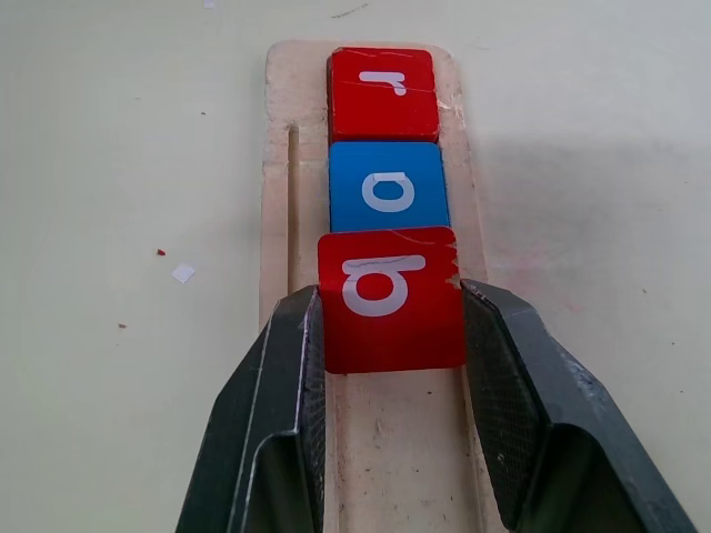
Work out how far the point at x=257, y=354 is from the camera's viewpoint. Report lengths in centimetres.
In this image, the depth of the point at x=257, y=354 is roughly 7.1 cm.
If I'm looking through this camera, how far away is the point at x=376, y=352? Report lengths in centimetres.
The point at x=376, y=352 appears at a camera distance of 9.6 cm.
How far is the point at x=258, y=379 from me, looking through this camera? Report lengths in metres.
The point at x=258, y=379 has a depth from the camera of 0.067 m.
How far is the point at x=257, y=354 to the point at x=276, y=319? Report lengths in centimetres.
The distance separating the point at x=257, y=354 and the point at x=276, y=319 is roughly 1.0 cm.
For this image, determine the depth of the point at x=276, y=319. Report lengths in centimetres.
The distance between the lens and the point at x=276, y=319 is 8.0 cm.
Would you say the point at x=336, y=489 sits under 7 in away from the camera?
Yes
